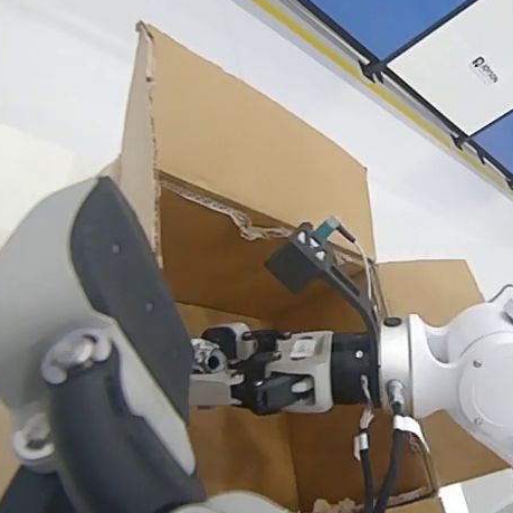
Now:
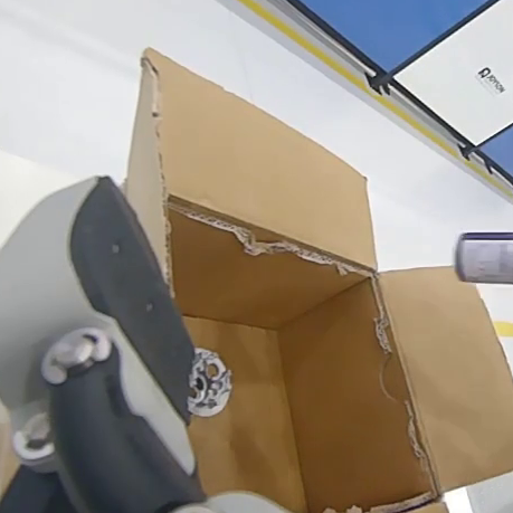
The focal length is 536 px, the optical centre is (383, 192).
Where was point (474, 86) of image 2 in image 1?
[467, 75]
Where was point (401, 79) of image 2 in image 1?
[394, 67]
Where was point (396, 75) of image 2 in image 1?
[389, 63]
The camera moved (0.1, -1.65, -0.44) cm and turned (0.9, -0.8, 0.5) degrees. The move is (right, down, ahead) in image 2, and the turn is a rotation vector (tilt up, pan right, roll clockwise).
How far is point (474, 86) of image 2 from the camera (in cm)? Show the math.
Match in image 1: (467, 75)
Lens distortion: small
Without the rotation = (467, 75) rotated by (-0.9, 0.8, -0.5) degrees = (473, 83)
Disparity in y = 83 − 86 = -3 px, too small to triangulate
Estimated depth ≈ 362.1 cm
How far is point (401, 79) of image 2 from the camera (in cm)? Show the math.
Match in image 1: (394, 67)
Lens distortion: small
Without the rotation = (394, 67) rotated by (-0.9, 0.8, -0.5) degrees = (400, 76)
Disparity in y = 76 − 79 = -3 px, too small to triangulate
Estimated depth ≈ 336.7 cm
